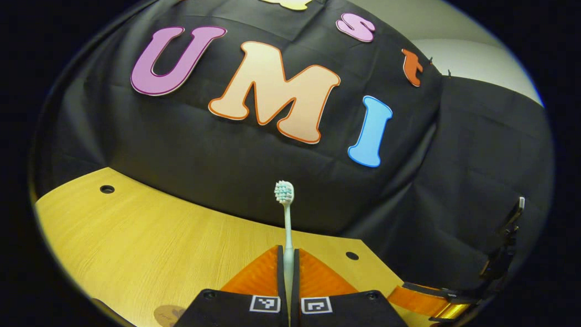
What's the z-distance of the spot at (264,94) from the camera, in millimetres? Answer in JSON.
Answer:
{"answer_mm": 466}
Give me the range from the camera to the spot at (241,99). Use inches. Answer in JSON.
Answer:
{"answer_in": 17.9}
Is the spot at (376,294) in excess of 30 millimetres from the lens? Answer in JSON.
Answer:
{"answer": true}
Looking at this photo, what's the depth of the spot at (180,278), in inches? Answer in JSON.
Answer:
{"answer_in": 8.6}
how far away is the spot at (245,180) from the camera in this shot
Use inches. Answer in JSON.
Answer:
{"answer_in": 20.7}
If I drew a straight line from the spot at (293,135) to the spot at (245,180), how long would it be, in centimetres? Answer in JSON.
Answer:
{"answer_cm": 21.2}
